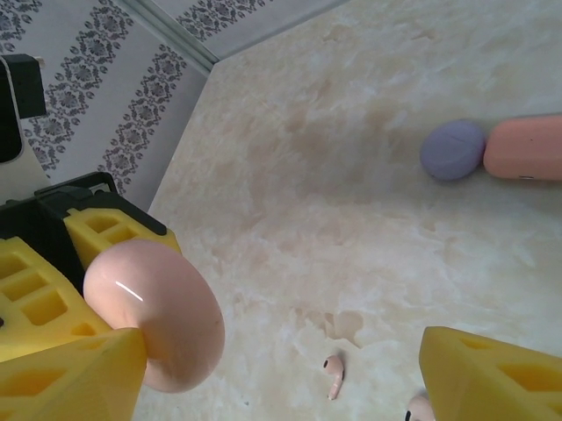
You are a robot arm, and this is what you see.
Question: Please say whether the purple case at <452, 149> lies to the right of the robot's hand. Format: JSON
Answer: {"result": true}

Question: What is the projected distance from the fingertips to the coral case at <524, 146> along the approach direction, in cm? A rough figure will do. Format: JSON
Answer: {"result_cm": 16}

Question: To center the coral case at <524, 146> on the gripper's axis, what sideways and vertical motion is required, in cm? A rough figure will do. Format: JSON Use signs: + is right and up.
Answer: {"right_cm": 17, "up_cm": 1}

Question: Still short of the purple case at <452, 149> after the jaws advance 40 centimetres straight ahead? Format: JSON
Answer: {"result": false}

